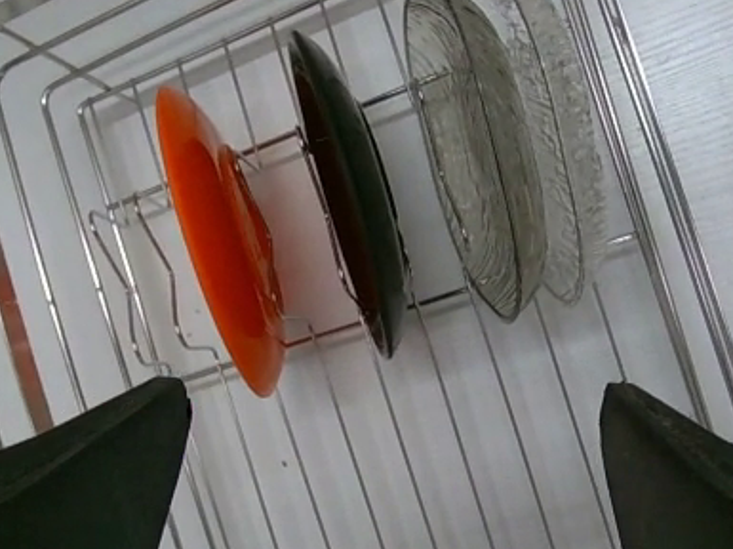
Would advancing the gripper 7 centimeters along its pointing direction leave the fingertips short of the point level with the black plate @ (x=343, y=149)?
Answer:
Yes
The location of the black plate @ (x=343, y=149): how do I move the orange-red plate @ (x=225, y=231) there, using the camera's left/right, up/down and forward/back? [centimetres]
Answer:
Right: 4.9 centimeters, up: 2.8 centimeters, back: 2.0 centimeters
